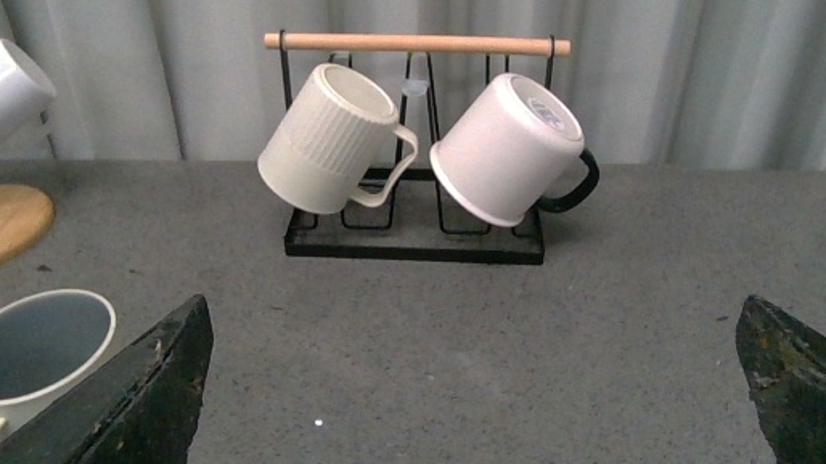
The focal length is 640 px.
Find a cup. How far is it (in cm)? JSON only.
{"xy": [320, 151], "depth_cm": 48.4}
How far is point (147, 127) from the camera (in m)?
0.69
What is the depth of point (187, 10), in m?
0.63
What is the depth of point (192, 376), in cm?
9.0
